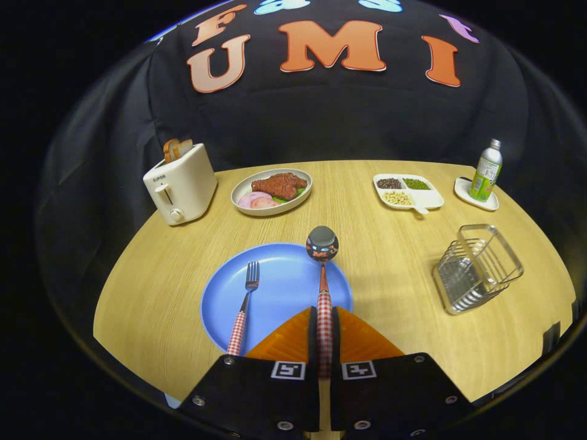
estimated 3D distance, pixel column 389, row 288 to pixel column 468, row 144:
0.805 m
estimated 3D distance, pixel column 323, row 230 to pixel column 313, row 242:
0.018 m
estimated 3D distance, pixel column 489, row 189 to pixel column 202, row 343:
0.674 m
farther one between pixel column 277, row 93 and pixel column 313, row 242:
Pixel column 277, row 93
